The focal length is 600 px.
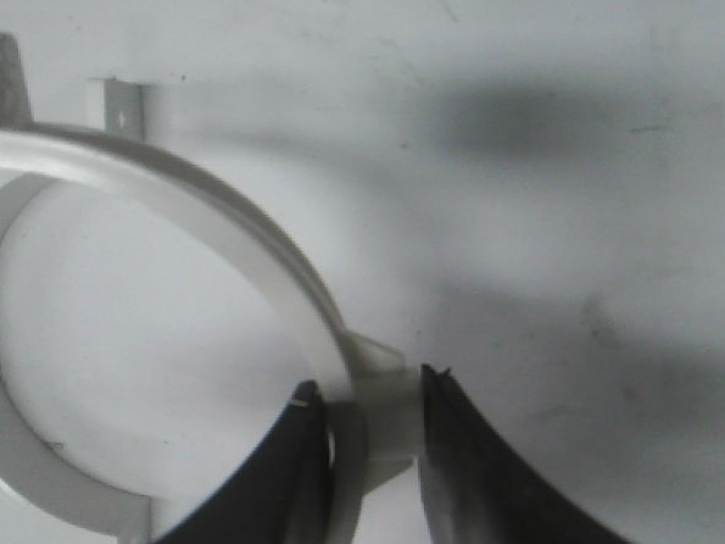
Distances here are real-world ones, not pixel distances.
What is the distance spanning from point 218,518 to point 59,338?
13.8cm

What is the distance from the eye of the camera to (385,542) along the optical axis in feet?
0.61

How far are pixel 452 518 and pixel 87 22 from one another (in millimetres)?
166

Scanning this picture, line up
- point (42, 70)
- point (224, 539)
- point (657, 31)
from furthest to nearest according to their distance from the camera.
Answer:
point (42, 70), point (657, 31), point (224, 539)

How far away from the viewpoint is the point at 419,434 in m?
0.09

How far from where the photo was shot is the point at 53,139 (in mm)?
92

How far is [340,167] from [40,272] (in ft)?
0.32

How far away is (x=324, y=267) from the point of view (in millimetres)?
174

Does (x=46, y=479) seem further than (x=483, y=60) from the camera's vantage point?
Yes

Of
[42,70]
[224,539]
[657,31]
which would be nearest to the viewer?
[224,539]

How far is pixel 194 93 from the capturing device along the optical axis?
0.17 meters

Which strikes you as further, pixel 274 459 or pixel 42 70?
pixel 42 70

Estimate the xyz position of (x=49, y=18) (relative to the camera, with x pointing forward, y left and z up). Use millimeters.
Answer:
(172, 89, 72)

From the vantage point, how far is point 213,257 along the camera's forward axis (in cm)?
17.8

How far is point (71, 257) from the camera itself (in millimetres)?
183

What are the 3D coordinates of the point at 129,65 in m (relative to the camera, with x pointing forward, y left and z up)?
(0.171, 0.066, 0.058)

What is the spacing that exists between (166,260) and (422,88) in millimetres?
90

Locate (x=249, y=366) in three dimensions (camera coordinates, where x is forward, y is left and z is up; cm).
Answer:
(18.2, 3.4, -2.8)

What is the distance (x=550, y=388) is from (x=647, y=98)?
3.27 inches

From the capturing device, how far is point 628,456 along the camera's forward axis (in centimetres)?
17.4

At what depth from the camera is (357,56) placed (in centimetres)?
16.4

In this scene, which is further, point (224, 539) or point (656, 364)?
point (656, 364)

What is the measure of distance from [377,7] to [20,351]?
147 mm
